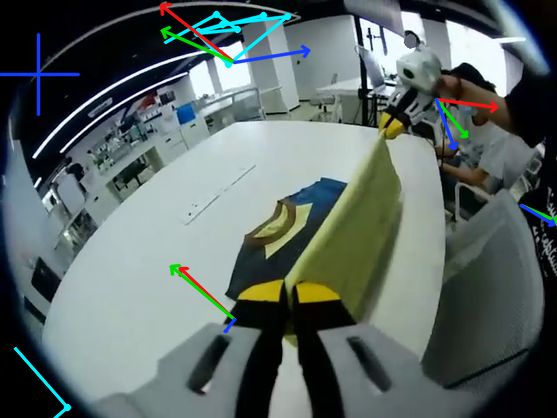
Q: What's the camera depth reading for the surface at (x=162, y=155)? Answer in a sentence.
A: From the viewpoint of this photo, the surface at (x=162, y=155) is 185.2 centimeters away.
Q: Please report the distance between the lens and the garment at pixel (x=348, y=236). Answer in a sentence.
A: Measured from the camera, the garment at pixel (x=348, y=236) is 15.7 centimeters away.
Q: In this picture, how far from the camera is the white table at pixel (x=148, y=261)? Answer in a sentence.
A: Looking through the camera, the white table at pixel (x=148, y=261) is about 36.7 centimeters away.
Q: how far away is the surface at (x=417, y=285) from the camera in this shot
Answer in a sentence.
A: Looking through the camera, the surface at (x=417, y=285) is about 22.2 centimeters away.
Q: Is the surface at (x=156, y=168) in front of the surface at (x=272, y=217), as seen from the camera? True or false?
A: False
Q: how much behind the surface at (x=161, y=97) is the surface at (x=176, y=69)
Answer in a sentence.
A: The difference in camera distance, the surface at (x=176, y=69) minus the surface at (x=161, y=97), is 69.9 centimeters.
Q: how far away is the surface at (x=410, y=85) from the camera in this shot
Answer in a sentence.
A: Looking through the camera, the surface at (x=410, y=85) is about 21.4 centimeters away.
